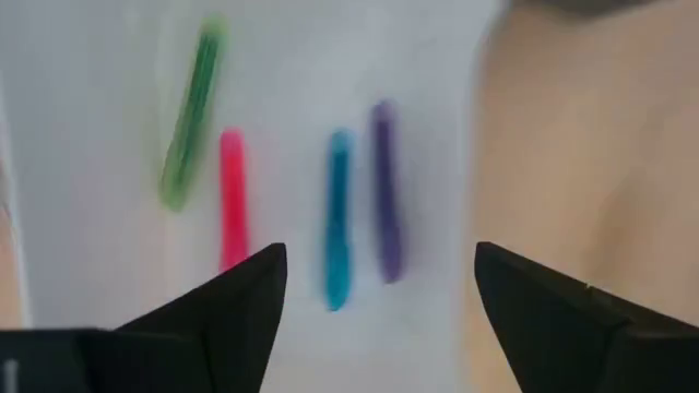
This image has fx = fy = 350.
Tell me the distance from the camera to point (x=308, y=286).
1. 18 cm 2. 10 cm

1.

Which of these is closer to the viewer: point (x=594, y=247) or point (x=22, y=218)?
1. point (x=22, y=218) 2. point (x=594, y=247)

1.

What is the depth value of point (x=298, y=135)?
1. 10 cm 2. 17 cm 3. 7 cm

2.

